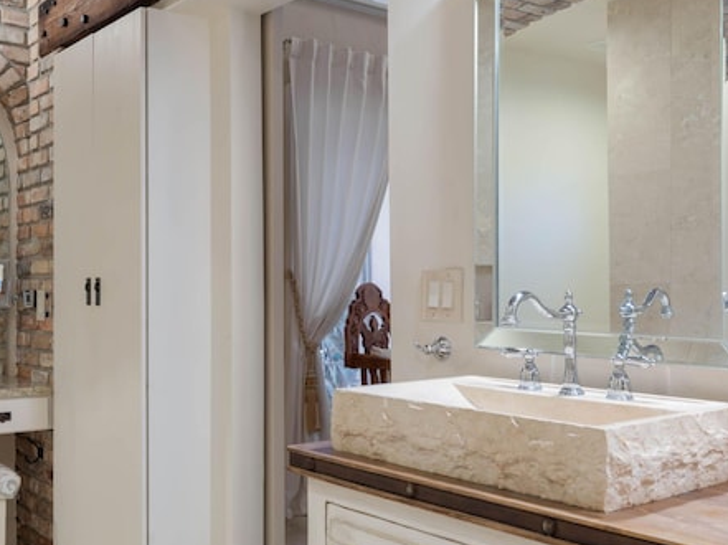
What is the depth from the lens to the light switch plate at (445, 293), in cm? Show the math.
Edge pixels: (443, 267), (443, 319)
Real size parallel to the image plane ≈ 12.6 cm
Size in pixels = 319 − 267 = 52 px
Focal length ≈ 860 px
Depth = focal length × real size ÷ size in pixels = 860 × 12.6 ÷ 52 = 208.4 cm
